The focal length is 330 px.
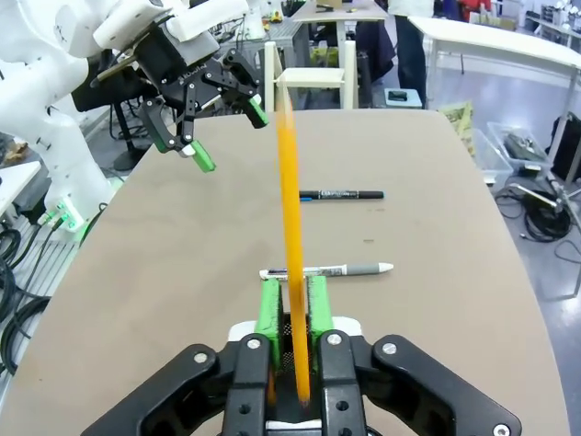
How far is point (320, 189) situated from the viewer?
471 millimetres

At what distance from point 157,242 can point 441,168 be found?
43.6cm

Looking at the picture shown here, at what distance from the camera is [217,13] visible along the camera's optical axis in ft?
0.815

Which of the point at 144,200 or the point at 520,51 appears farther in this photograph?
the point at 520,51

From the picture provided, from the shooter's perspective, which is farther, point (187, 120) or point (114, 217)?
point (114, 217)

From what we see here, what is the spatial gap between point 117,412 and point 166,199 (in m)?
0.453

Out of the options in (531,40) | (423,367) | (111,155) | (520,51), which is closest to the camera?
(423,367)

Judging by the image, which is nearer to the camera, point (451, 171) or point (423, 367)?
point (423, 367)

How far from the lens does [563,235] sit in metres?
1.297

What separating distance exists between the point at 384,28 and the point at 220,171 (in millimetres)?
2857

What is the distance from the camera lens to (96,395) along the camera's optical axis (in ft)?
0.846

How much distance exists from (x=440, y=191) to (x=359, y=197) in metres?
0.124

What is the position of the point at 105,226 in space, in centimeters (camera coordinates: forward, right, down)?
(45.1, -28.0, 1.2)

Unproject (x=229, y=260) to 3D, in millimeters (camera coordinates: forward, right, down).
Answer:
(384, -72, 50)

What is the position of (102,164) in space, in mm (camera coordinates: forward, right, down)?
(2383, -1524, -441)

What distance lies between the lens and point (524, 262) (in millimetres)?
1295

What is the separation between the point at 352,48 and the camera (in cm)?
125.1

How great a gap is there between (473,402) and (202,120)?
0.724 m

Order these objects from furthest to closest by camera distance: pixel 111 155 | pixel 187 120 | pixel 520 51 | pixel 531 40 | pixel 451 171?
1. pixel 111 155
2. pixel 531 40
3. pixel 520 51
4. pixel 451 171
5. pixel 187 120

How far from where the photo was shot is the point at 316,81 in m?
1.609

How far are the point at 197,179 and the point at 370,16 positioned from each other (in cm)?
205.9

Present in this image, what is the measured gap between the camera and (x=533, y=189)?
1528 mm

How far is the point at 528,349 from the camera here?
254 millimetres
